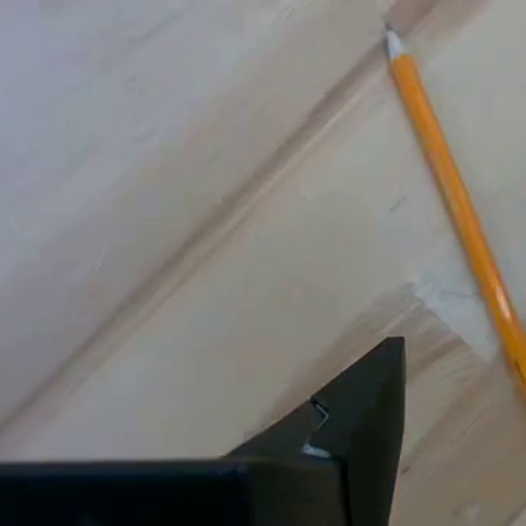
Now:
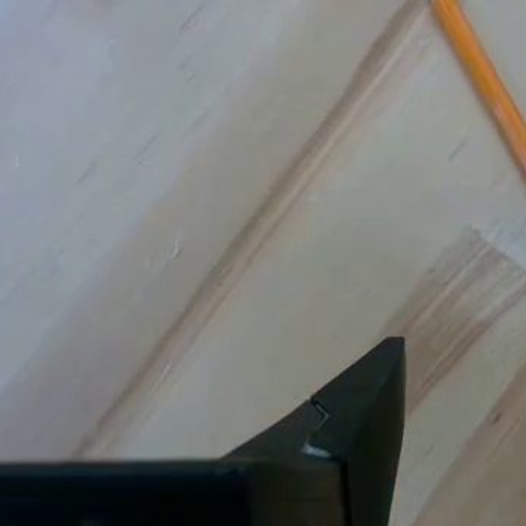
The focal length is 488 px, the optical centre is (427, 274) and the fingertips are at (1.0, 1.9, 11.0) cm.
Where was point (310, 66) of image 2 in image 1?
[264, 101]
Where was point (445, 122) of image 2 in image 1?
[389, 175]
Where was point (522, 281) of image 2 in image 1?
[447, 339]
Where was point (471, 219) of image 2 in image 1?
[404, 273]
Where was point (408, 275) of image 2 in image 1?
[337, 318]
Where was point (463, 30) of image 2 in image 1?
[417, 95]
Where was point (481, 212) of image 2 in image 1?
[414, 268]
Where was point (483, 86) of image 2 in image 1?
[429, 147]
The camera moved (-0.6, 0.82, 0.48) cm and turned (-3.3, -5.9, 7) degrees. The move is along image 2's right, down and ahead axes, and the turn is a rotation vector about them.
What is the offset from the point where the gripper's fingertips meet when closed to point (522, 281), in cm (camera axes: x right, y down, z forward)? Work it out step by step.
In image 1: (447, 339)
Lens distortion: small
Without the rotation = (447, 339) rotated by (3.3, 5.9, -7) degrees = (503, 305)
Disparity in y = 305 - 281 = 24 px
Pixels from centre = 305 - 274 = 31 px
Depth = (focal length * move down - pixels from centre * move ahead) / disparity = (488 * 0.82 - 31 * 0.48) / 24 = (400.16 - 14.88) / 24 = 385.28 / 24 = 16.1 cm
Right of the camera = (x - centre x) * depth / focal length = (522 - 427) * 16.1 / 488 = 3.1 cm
Down from the camera = (y - centre y) * depth / focal length = (281 - 274) * 16.1 / 488 = 0.2 cm
Offset = (right, down, depth) - fingertips = (3.1, 0.2, 16.1) - (1.0, 1.9, 11.0) = (2.1, -1.7, 5.1) cm
Between the fingers? no
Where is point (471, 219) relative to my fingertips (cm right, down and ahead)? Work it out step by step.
In image 1: (404, 273)
Lens distortion: small
Without the rotation = (404, 273) rotated by (3.3, 5.9, -7) degrees = (453, 245)
Disparity in y = 245 - 219 = 26 px
Pixels from centre = 245 - 274 = -29 px
Depth = (focal length * move down - pixels from centre * move ahead) / disparity = (488 * 0.82 - (-29) * 0.48) / 26 = (400.16 - (-13.92)) / 26 = 414.08 / 26 = 15.9 cm
Right of the camera = (x - centre x) * depth / focal length = (471 - 427) * 15.9 / 488 = 1.4 cm
Down from the camera = (y - centre y) * depth / focal length = (219 - 274) * 15.9 / 488 = -1.8 cm
Offset = (right, down, depth) - fingertips = (1.4, -1.8, 15.9) - (1.0, 1.9, 11.0) = (0.4, -3.7, 4.9) cm
Between the fingers? no
